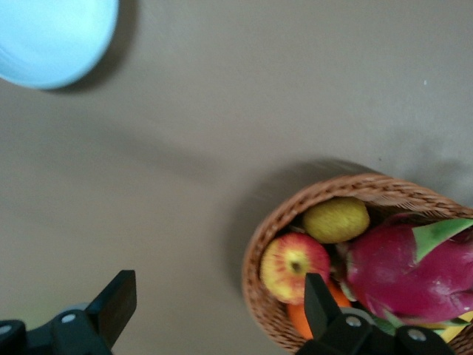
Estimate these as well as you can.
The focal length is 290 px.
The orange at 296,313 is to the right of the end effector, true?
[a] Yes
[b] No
[a]

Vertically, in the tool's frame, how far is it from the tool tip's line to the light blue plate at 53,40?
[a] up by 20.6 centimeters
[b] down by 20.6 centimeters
[a]

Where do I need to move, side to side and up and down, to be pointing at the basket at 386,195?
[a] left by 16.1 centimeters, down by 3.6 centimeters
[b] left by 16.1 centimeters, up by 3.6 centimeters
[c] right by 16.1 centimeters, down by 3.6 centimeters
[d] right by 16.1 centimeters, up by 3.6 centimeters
[d]

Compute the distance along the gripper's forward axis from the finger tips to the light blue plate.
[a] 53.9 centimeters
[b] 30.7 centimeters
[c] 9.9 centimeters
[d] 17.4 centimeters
[d]

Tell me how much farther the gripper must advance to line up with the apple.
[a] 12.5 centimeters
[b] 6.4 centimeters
[a]

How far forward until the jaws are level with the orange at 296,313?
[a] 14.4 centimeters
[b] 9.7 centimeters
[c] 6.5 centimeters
[a]

